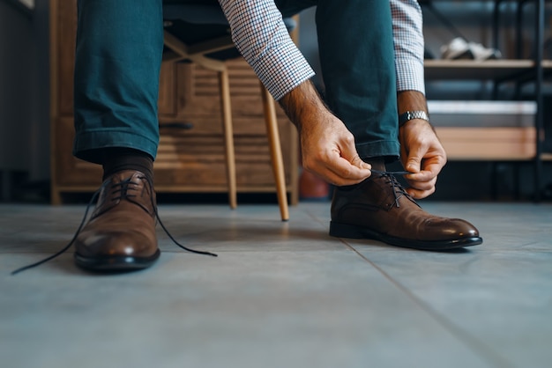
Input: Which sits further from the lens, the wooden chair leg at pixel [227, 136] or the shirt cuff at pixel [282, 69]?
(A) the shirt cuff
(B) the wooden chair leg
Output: (B) the wooden chair leg
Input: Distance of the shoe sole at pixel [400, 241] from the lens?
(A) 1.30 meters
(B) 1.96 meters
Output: (A) 1.30 meters
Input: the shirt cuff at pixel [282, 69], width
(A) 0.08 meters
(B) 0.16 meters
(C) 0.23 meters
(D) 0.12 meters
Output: (A) 0.08 meters
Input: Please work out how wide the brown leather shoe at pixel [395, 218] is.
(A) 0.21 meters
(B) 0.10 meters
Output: (B) 0.10 meters
